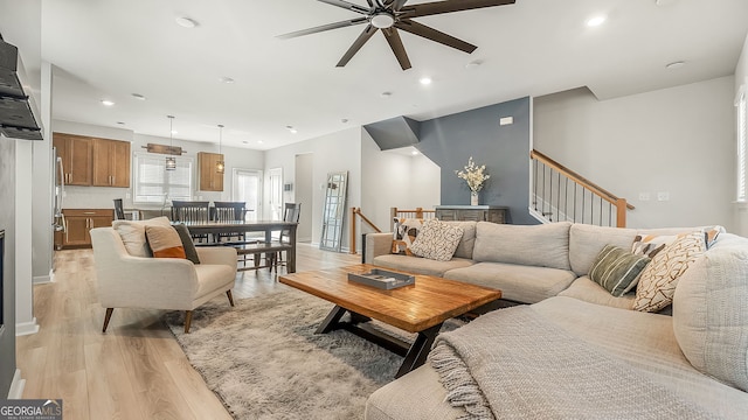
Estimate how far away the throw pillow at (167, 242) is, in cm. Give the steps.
Opposite edges: (147, 242), (182, 242)
Physical size: about 30.0 cm
Size in the image = 182 - 147 = 35 px
Focal length: about 320 px
Distance = focal length * physical size / size in the image = 320 * 30.0 / 35 = 274.3 cm
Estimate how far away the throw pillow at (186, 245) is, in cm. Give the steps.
Opposite edges: (179, 224), (196, 264)
Physical size: about 42.3 cm
Size in the image = sqrt((196 - 179)^2 + (264 - 224)^2) = 43 px
Distance = focal length * physical size / size in the image = 320 * 42.3 / 43 = 314.8 cm
